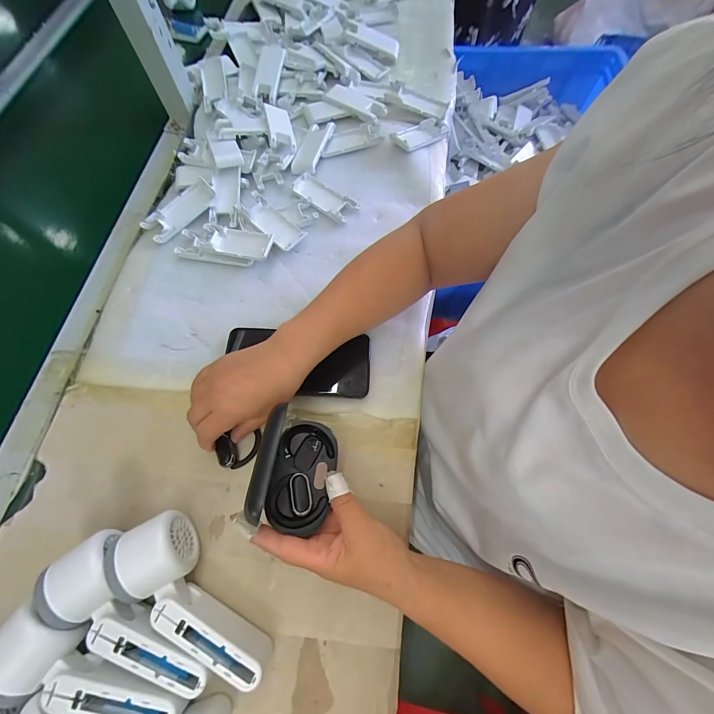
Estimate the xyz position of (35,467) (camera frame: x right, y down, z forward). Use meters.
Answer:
(-0.339, 0.117, 0.348)

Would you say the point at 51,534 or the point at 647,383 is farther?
the point at 51,534

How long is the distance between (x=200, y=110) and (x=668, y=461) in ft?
2.320

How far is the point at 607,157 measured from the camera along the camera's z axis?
7.45 inches

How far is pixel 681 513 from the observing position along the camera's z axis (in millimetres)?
158

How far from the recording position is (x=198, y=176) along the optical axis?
0.469 meters

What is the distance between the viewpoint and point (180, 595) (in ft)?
0.933

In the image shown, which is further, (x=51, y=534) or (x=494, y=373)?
(x=51, y=534)

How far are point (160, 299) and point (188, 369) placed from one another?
0.106 m

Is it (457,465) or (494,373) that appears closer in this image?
(494,373)

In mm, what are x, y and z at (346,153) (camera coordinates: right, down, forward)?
(-16, -311, 505)

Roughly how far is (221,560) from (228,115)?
59.8 cm

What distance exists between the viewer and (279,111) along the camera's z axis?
20.50 inches

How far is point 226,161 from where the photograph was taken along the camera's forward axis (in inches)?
18.01

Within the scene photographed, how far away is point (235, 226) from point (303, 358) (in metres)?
0.258

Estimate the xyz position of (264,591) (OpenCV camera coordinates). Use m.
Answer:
(-0.088, 0.222, 0.312)

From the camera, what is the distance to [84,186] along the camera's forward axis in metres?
0.680

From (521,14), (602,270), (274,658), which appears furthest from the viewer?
(521,14)

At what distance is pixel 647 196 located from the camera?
183mm

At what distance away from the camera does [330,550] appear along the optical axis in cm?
26.4

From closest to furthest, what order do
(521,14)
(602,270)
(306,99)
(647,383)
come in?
(647,383), (602,270), (306,99), (521,14)

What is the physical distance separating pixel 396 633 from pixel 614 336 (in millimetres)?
311

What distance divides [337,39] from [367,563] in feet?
2.601
